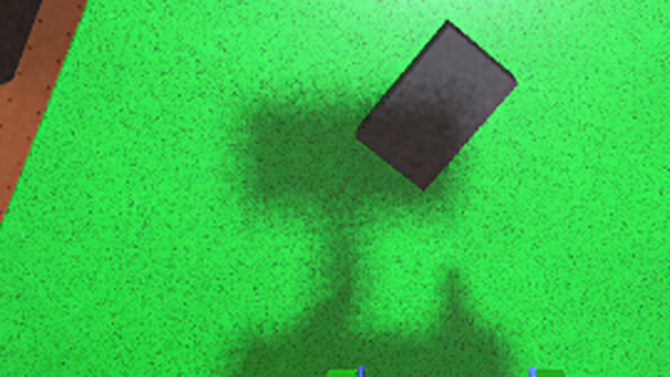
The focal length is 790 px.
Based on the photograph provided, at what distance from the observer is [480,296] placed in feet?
1.64

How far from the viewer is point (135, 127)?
1.599 ft

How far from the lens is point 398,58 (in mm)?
457

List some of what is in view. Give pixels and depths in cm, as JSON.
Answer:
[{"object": "box", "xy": [435, 105], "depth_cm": 43.2}]

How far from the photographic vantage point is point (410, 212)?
0.49m

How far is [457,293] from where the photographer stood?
19.71 inches

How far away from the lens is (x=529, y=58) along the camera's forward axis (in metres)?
0.45
